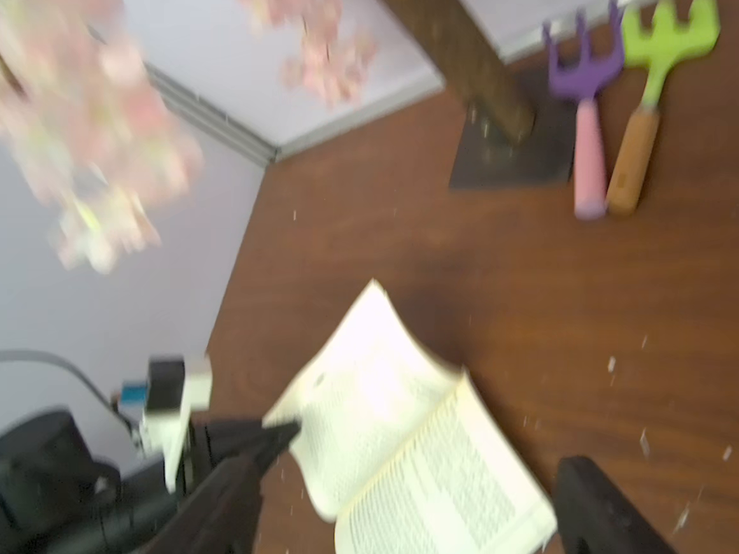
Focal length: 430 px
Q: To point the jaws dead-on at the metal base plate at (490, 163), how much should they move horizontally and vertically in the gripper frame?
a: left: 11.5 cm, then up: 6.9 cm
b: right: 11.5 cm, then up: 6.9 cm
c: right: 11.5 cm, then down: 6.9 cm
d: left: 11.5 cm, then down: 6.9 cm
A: c
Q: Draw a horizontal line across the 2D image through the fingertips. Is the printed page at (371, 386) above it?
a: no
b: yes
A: b
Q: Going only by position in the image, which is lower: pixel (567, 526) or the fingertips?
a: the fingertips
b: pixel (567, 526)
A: b
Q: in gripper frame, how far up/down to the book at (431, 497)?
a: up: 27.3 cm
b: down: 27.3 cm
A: b
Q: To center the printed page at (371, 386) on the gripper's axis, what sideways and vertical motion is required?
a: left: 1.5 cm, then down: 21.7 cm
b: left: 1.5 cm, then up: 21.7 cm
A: a
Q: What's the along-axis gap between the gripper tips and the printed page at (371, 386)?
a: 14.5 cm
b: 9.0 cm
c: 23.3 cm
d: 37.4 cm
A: c
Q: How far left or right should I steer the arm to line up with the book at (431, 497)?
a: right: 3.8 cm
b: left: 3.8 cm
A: a
